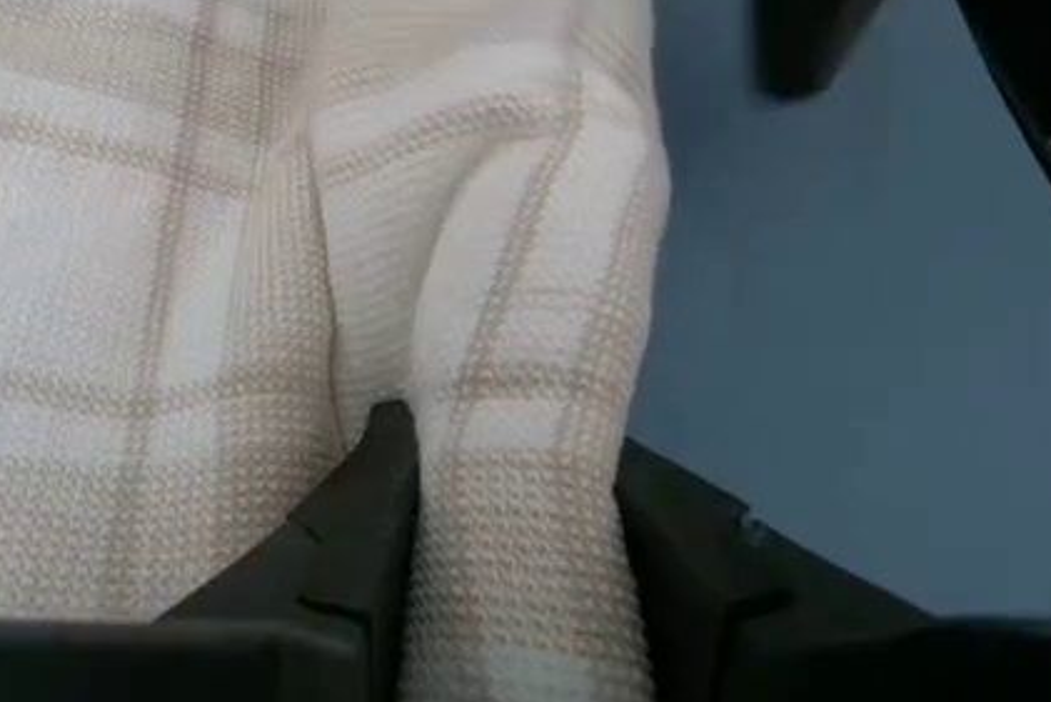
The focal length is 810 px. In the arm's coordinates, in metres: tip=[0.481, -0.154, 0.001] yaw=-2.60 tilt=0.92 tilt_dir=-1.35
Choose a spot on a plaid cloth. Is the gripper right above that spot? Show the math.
Plaid cloth: at (136, 163)
Spot straight below the gripper: (491, 466)
Gap right in the image ≈ -0.053 m
Gap up in the image ≈ 0.057 m
Image right, in the arm's axes = (cos(yaw), sin(yaw)) = (cos(-2.60), sin(-2.60)) = (-0.857, -0.516)
Image up, in the arm's axes = (-sin(yaw), cos(yaw)) = (0.516, -0.857)
Move = gap right × image right + gap up × image up = -0.053 × (-0.857, -0.516) + 0.057 × (0.516, -0.857) = (0.075, -0.022) m
Goal = tip + move = (0.481, -0.154) + (0.075, -0.022) = (0.556, -0.176) m
Distance to move = √(0.075² + (-0.022)²) = 0.078 m
Lined up (within 0.02 m)? 0.078 ≥ 0.02, so no
